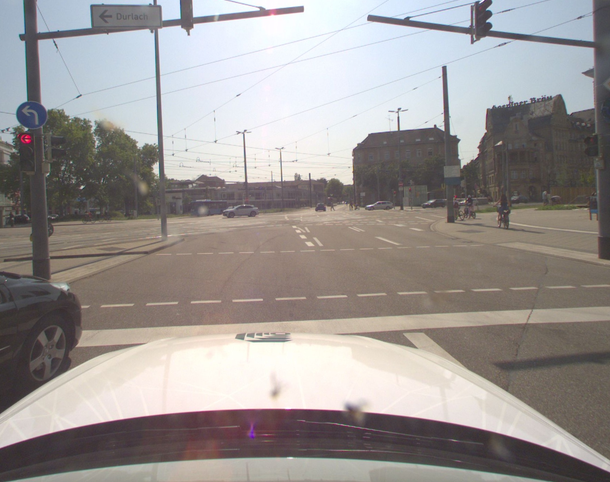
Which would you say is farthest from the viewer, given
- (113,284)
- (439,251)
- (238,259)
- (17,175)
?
(17,175)

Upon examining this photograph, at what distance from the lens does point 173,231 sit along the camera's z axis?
21.2 metres

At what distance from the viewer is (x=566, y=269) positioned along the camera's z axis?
28.0 feet

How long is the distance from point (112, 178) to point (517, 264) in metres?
65.6

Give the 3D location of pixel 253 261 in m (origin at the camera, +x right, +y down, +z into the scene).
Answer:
(-1.50, 0.56, 9.39)

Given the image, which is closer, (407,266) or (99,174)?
(407,266)

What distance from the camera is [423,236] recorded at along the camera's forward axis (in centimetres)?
1662

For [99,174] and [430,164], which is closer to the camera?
[99,174]

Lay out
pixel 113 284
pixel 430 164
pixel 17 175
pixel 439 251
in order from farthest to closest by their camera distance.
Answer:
pixel 430 164
pixel 17 175
pixel 439 251
pixel 113 284

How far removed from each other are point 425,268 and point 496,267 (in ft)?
5.47

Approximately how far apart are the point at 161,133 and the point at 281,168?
209ft

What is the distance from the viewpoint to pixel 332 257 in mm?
10065

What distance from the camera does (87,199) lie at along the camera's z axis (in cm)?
6430

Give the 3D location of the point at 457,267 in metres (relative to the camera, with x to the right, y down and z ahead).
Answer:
(3.51, 0.58, 8.65)

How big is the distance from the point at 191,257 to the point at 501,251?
9663mm

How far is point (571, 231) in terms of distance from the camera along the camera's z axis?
1532cm

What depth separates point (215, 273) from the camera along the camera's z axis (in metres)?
7.66

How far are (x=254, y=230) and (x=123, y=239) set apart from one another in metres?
7.27

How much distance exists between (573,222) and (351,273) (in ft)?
54.8

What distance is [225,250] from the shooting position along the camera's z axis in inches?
466

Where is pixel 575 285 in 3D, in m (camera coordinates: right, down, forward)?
(4.79, 0.74, 6.97)

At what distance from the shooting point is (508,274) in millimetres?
7875
